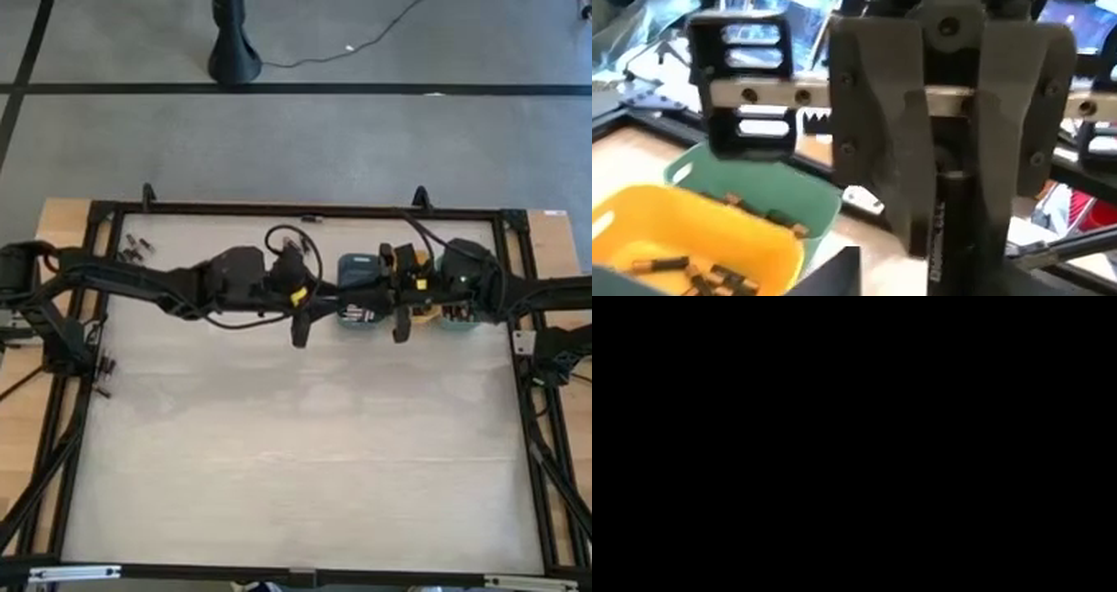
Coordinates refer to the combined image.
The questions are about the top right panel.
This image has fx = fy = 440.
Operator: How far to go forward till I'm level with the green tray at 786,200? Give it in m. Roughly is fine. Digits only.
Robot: 0.33
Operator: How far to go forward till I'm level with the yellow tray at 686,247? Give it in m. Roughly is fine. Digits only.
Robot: 0.24
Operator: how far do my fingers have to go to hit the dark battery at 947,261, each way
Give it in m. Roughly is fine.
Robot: right 0.01, then up 0.01, then back 0.01
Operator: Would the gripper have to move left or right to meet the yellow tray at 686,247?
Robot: left
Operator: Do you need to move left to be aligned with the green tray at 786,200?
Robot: yes
